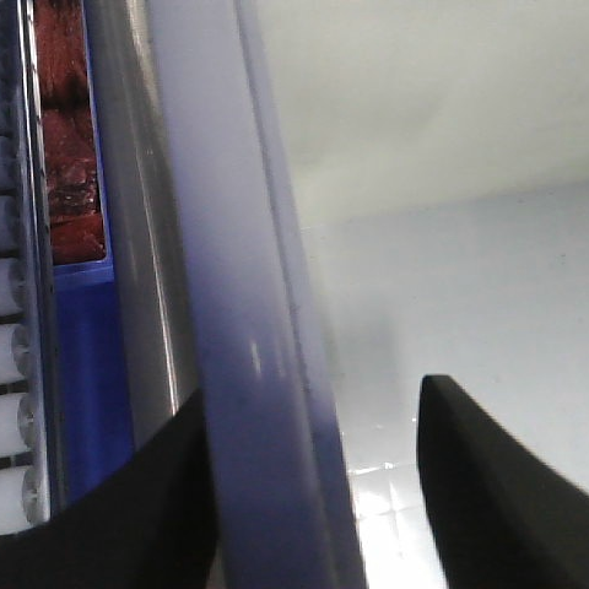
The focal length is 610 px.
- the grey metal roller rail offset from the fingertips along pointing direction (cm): 29.5
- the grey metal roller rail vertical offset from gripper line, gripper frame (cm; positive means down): -7.2
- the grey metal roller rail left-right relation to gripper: left
